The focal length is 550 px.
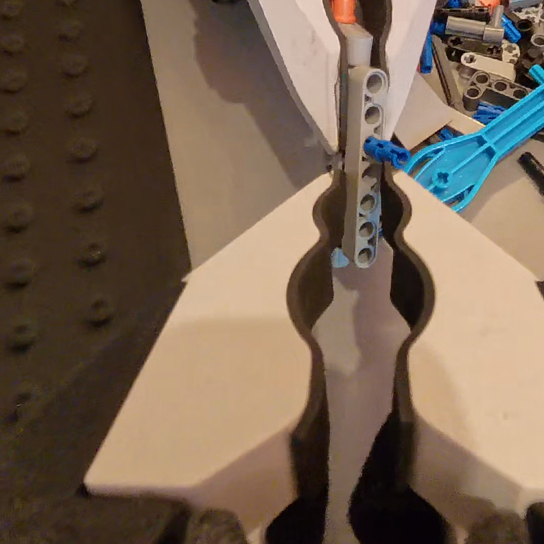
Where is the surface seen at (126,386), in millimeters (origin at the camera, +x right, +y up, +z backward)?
(-18, -15, -81)

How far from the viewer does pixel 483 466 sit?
64 mm

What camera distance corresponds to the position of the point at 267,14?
0.138 m

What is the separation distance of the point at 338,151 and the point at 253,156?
0.075 meters

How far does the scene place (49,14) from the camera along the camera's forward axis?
0.806ft

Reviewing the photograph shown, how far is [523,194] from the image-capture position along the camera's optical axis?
0.618 feet

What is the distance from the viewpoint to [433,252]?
0.098m

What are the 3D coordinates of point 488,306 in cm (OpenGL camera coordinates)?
(3.5, -0.5, -8.5)

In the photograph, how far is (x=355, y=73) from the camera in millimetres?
134

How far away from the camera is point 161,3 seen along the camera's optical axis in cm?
26.5

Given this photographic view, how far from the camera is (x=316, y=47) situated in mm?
136

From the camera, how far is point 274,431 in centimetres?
7.2

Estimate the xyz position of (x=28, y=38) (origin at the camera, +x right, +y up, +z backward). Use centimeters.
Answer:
(-9.7, 9.8, -24.1)
